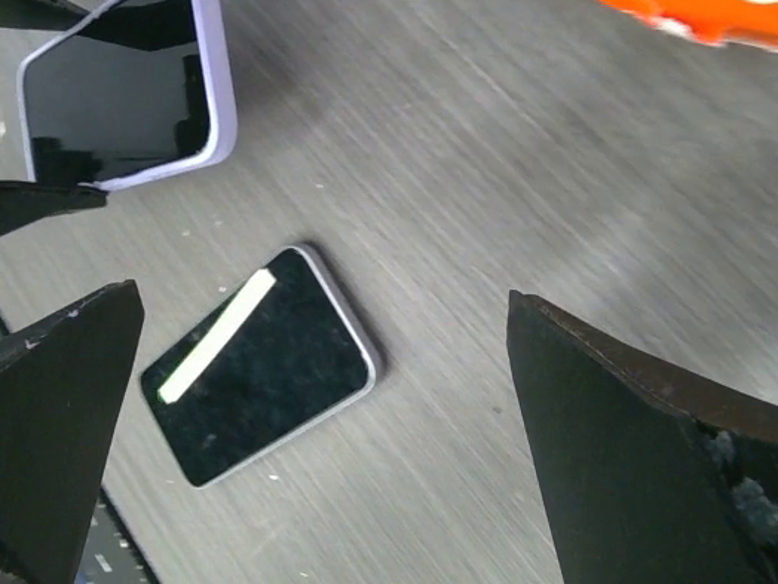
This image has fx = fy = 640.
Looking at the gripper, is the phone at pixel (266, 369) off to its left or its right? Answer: From what I can see, left.
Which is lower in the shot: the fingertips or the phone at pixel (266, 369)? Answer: The phone at pixel (266, 369) is lower in the shot.
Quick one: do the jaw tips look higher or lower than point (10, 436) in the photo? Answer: The jaw tips are higher in the photo.
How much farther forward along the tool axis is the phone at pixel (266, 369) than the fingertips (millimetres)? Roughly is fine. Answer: 56 millimetres ahead.
